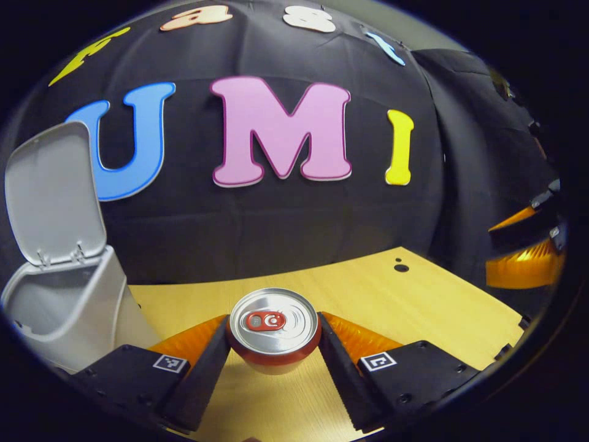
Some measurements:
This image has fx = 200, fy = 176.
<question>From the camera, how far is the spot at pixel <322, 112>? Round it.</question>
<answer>about 17 inches</answer>
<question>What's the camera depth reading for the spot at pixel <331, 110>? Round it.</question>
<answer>about 17 inches</answer>
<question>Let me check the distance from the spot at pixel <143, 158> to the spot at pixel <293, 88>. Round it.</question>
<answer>about 16 inches</answer>
